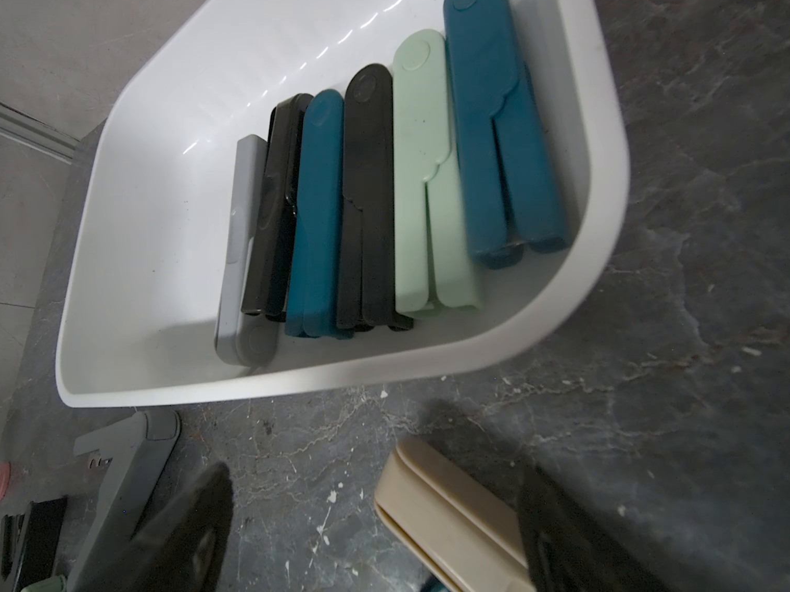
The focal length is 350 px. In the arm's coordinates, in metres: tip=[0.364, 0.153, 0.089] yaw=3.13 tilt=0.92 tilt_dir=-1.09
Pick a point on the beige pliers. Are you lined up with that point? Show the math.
Beige pliers: pixel (448, 518)
Where the gripper would land if it went straight down: (472, 450)
Error right in the picture ≈ -0.003 m
Error up in the picture ≈ -0.020 m
Picture right, in the arm's axes = (cos(yaw), sin(yaw)) = (cos(3.13), sin(3.13)) = (-1.000, 0.012)
Picture up, in the arm's axes = (-sin(yaw), cos(yaw)) = (-0.012, -1.000)
Move = error right × picture right + error up × picture up = -0.003 × (-1.000, 0.012) + (-0.020) × (-0.012, -1.000) = (0.003, 0.020) m
Target = tip + move = (0.364, 0.153) + (0.003, 0.020) = (0.367, 0.173) m
Length of the move = √(0.003² + 0.020²) = 0.02022 m
Lined up (within 0.02 m)? 0.02022 ≥ 0.02, so no
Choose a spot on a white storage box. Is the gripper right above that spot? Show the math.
White storage box: pixel (599, 183)
Where the gripper would land if it went straight down: (472, 450)
Error right in the picture ≈ 0.061 m
Error up in the picture ≈ 0.066 m
Picture right, in the arm's axes = (cos(yaw), sin(yaw)) = (cos(3.13), sin(3.13)) = (-1.000, 0.012)
Picture up, in the arm's axes = (-sin(yaw), cos(yaw)) = (-0.012, -1.000)
Move = error right × picture right + error up × picture up = 0.061 × (-1.000, 0.012) + 0.066 × (-0.012, -1.000) = (-0.062, -0.065) m
Target = tip + move = (0.364, 0.153) + (-0.062, -0.065) = (0.302, 0.088) m
Length of the move = √((-0.062)² + (-0.065)²) = 0.090 m
Lined up (within 0.02 m)? 0.090 ≥ 0.02, so no
